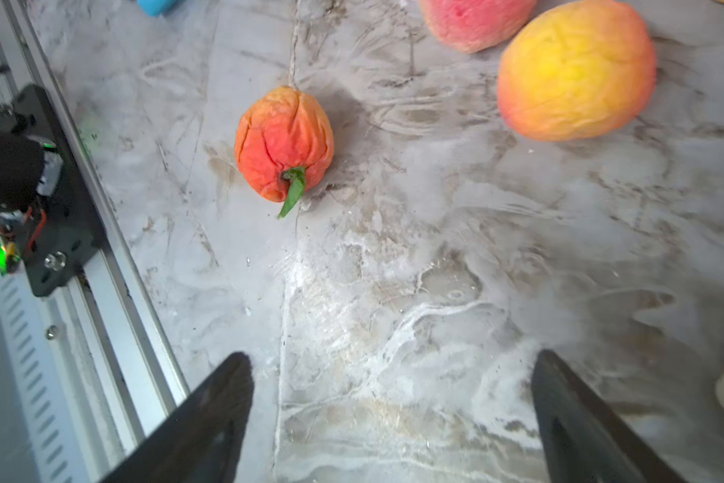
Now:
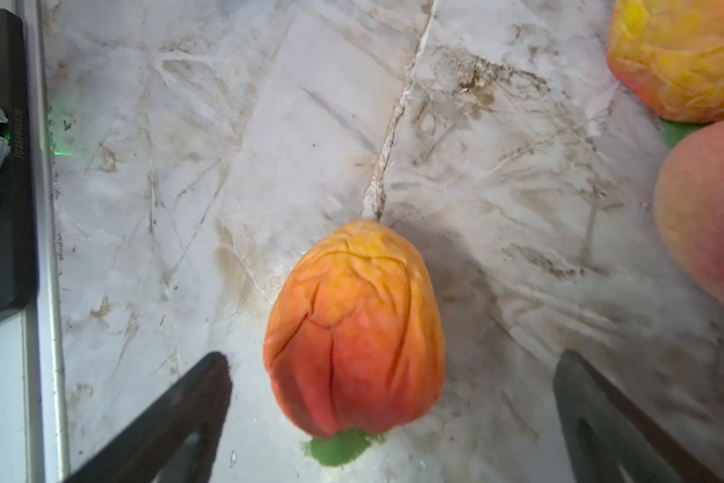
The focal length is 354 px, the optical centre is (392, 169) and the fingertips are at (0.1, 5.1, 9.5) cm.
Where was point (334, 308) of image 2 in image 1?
[260, 117]
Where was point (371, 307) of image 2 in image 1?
[277, 108]
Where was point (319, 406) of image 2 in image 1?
[264, 160]
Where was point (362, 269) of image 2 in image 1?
[271, 98]
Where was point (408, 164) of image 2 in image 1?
[306, 66]
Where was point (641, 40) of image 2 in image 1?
out of view
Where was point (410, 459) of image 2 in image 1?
[343, 213]
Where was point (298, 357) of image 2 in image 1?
[249, 146]
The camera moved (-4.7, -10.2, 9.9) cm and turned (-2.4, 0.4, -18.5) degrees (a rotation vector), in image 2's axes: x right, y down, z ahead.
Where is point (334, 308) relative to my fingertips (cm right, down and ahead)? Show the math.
Same point in image 1: (260, 117)
Lens distortion: small
With the camera's turn undone = (260, 117) rotated by (2.4, -0.4, 18.5) degrees = (282, 62)
Disparity in y = 62 - 308 = -246 px
Pixels from centre = 62 - 169 = -107 px
Depth = (focal length * move down - pixels from centre * move ahead) / disparity = (354 * (-10.2) - (-107) * 9.9) / (-246) = (-3610.8 - (-1059.3)) / (-246) = -2551.5 / (-246) = 10.4 cm
Right of the camera ≈ -1.7 cm
Down from the camera ≈ 3.8 cm
Offset = (right, down, depth) - fingertips = (-1.7, 3.8, 10.4) - (0.1, 5.1, 9.5) = (-1.8, -1.3, 0.9) cm
Between the fingers? maybe
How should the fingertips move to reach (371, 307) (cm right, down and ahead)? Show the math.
Same point in image 1: (277, 108)
Lens distortion: small
With the camera's turn undone = (277, 108) rotated by (2.4, -0.4, 18.5) degrees = (301, 58)
Disparity in y = 58 - 307 = -249 px
Pixels from centre = 58 - 169 = -111 px
Depth = (focal length * move down - pixels from centre * move ahead) / disparity = (354 * (-10.2) - (-111) * 9.9) / (-249) = (-3610.8 - (-1098.9)) / (-249) = -2511.9 / (-249) = 10.1 cm
Right of the camera ≈ -0.6 cm
Down from the camera ≈ 3.7 cm
Offset = (right, down, depth) - fingertips = (-0.6, 3.7, 10.1) - (0.1, 5.1, 9.5) = (-0.7, -1.4, 0.6) cm
Between the fingers? maybe
